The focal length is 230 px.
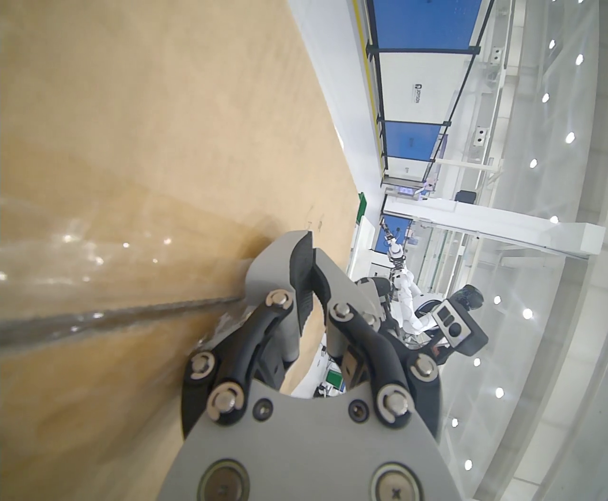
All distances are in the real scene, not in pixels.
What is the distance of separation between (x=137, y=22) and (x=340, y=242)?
0.715ft

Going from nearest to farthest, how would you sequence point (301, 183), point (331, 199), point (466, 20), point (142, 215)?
point (142, 215)
point (301, 183)
point (331, 199)
point (466, 20)

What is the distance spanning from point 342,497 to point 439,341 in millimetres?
304

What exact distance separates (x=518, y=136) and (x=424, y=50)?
4.059 m

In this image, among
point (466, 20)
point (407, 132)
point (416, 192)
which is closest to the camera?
point (466, 20)

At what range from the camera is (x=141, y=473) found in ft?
0.223

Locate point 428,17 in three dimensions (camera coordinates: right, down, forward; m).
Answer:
(1.032, -2.068, 1.830)

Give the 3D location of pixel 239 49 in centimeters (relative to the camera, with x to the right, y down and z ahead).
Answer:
(-2.2, -6.1, 6.5)

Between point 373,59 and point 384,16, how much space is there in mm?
554

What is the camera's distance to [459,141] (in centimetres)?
506.2

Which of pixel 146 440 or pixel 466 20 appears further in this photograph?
pixel 466 20

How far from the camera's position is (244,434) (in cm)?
5.2

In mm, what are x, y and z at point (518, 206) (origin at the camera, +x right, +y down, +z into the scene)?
(4340, -911, 4541)

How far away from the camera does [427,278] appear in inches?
252.86

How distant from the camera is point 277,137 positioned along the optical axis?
0.097m

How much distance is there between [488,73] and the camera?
14.532 feet

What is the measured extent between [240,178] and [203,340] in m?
0.063

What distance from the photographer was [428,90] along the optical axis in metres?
2.699

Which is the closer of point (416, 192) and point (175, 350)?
point (175, 350)

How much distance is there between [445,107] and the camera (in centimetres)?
286.6

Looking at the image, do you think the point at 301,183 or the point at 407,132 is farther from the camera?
the point at 407,132

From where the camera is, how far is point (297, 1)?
4.061 feet

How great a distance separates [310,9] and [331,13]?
0.365 metres
